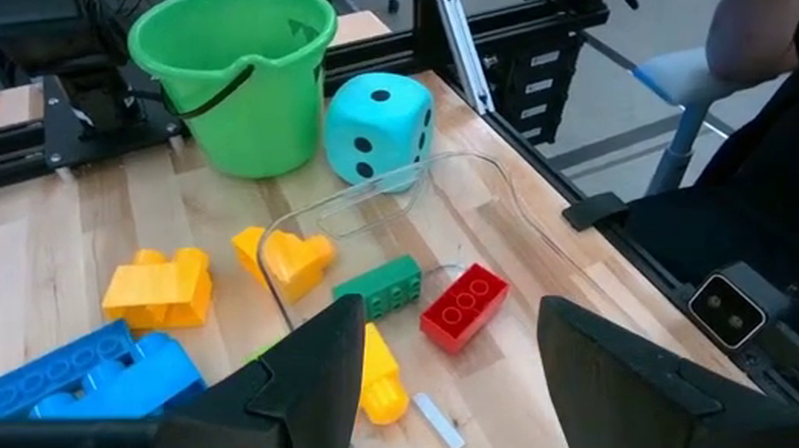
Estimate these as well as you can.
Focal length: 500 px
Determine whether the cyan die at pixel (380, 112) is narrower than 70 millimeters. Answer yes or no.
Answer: No.
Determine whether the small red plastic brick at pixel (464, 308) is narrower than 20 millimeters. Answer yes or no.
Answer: No.
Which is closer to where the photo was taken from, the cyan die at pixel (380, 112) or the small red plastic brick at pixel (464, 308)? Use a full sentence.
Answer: From the camera's viewpoint, the closer of the cyan die at pixel (380, 112) and the small red plastic brick at pixel (464, 308) is the small red plastic brick.
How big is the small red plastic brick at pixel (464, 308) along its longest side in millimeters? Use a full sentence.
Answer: At its longest, the small red plastic brick at pixel (464, 308) measures roughly 69 millimeters.
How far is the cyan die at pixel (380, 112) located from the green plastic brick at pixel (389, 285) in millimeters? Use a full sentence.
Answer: The distance from the cyan die at pixel (380, 112) to the green plastic brick at pixel (389, 285) is 153 millimeters.
